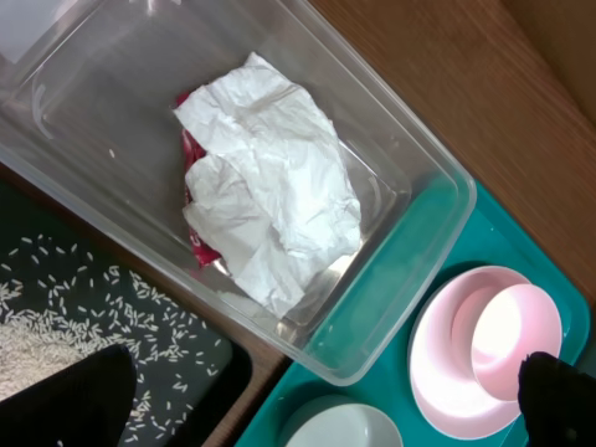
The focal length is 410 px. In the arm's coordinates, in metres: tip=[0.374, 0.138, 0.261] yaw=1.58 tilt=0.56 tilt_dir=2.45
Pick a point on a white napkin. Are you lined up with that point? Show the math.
White napkin: pixel (273, 210)
Spot straight below the gripper: (218, 258)
Gap right in the picture ≈ 0.040 m
Gap up in the picture ≈ 0.036 m
Picture right, in the arm's axes = (cos(yaw), sin(yaw)) = (cos(1.58), sin(1.58)) = (-0.009, 1.000)
Picture up, in the arm's axes = (-sin(yaw), cos(yaw)) = (-1.000, -0.009)
Move = gap right · picture right + gap up · picture up = 0.040 · (-0.009, 1.000) + 0.036 · (-1.000, -0.009) = (-0.036, 0.040) m
New position = tip + move = (0.374, 0.138) + (-0.036, 0.040) = (0.338, 0.178) m
Distance to move = √((-0.036)² + 0.040²) = 0.054 m
Lined up (within 0.02 m)? 0.054 ≥ 0.02, so no
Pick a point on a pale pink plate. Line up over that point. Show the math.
Pale pink plate: pixel (465, 414)
Spot straight below the gripper: (218, 258)
Gap right in the picture ≈ 0.267 m
Gap up in the picture ≈ -0.188 m
Picture right, in the arm's axes = (cos(yaw), sin(yaw)) = (cos(1.58), sin(1.58)) = (-0.009, 1.000)
Picture up, in the arm's axes = (-sin(yaw), cos(yaw)) = (-1.000, -0.009)
Move = gap right · picture right + gap up · picture up = 0.267 · (-0.009, 1.000) + (-0.188) · (-1.000, -0.009) = (0.186, 0.269) m
New position = tip + move = (0.374, 0.138) + (0.186, 0.269) = (0.560, 0.407) m
Distance to move = √(0.186² + 0.269²) = 0.327 m
Lined up before moving (within 0.02 m)? 0.327 ≥ 0.02, so no
